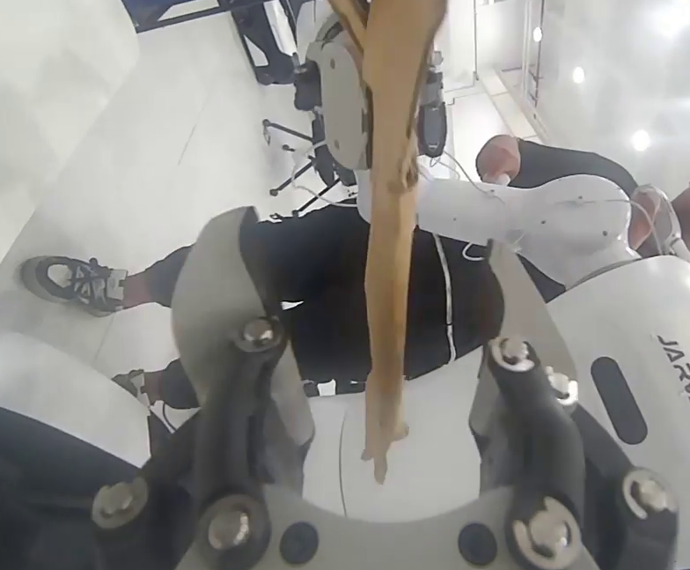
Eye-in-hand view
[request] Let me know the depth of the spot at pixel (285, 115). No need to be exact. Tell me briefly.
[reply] Close to 3.6 m.
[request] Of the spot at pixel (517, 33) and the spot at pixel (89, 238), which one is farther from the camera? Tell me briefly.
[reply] That's the spot at pixel (517, 33).
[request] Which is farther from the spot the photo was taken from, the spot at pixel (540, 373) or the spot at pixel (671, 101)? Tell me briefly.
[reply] The spot at pixel (671, 101) is more distant.
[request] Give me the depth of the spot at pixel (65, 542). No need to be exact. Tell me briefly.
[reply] I'd say 0.7 m.
